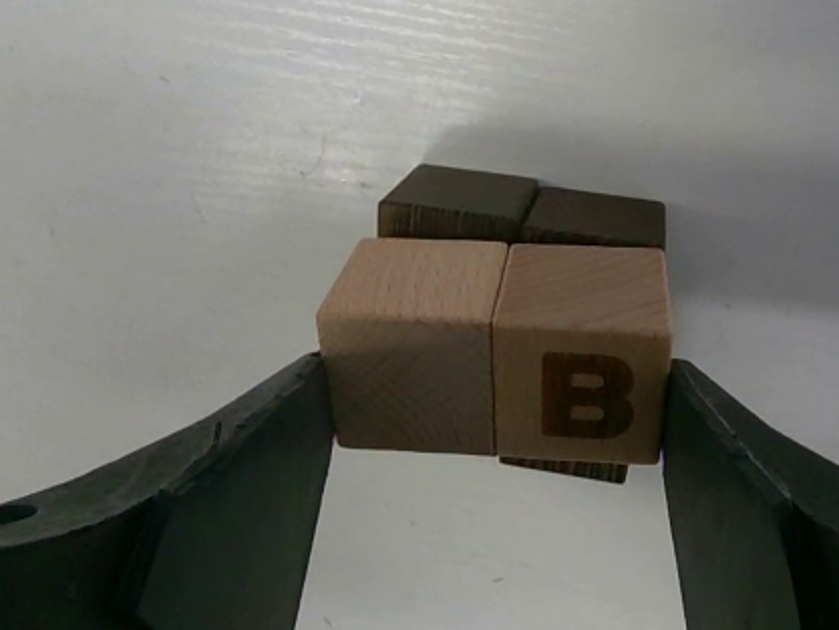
[INFO] grip width for the plain light tan block: 0.031 meters.
[INFO] the plain light tan block distance from lens: 0.138 meters.
